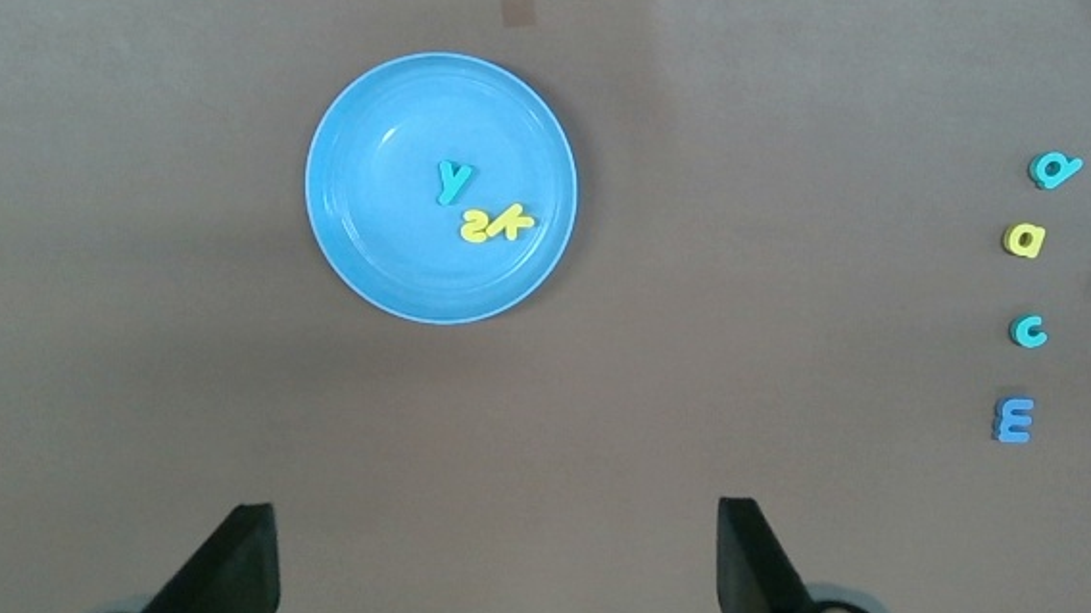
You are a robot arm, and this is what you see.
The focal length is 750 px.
| width of the blue plate at pixel x=415, y=114 in scene | 0.197 meters |
| distance from camera to the blue plate at pixel x=415, y=114 | 0.550 meters |
